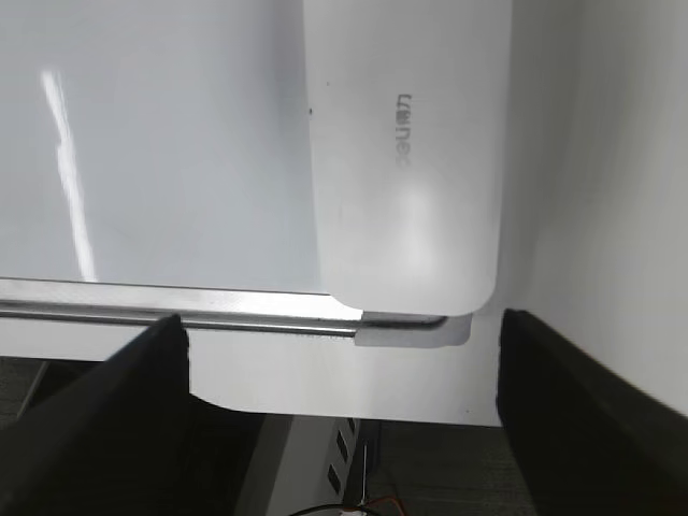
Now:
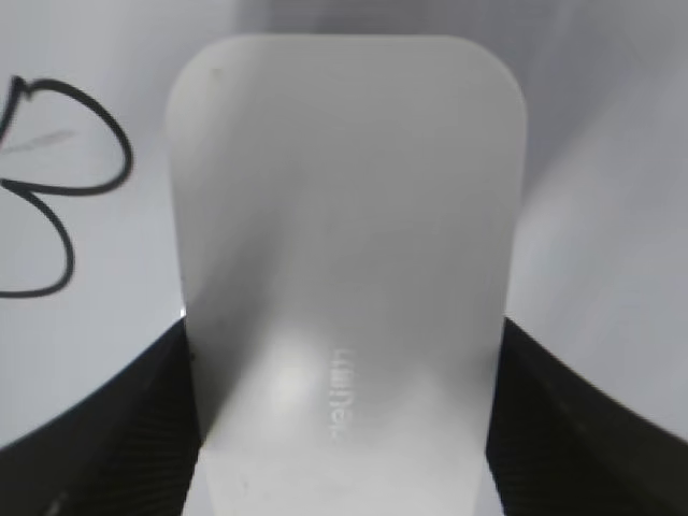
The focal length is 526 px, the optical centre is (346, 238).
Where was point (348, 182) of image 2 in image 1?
out of view
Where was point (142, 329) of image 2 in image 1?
out of view
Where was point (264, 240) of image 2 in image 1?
out of view
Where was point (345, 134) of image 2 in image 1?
out of view
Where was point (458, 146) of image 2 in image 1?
out of view
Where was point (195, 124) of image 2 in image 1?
out of view
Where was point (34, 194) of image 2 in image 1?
out of view
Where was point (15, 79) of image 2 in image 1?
out of view
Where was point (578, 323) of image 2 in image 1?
out of view
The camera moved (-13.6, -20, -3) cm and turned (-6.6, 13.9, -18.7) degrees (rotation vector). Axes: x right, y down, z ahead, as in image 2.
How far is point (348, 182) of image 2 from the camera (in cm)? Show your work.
Match in image 1: out of view, so can't triangulate
Depth ≈ 9.4 cm
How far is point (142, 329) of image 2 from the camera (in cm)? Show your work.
Match in image 1: out of view, so can't triangulate
Depth ≈ 17.9 cm
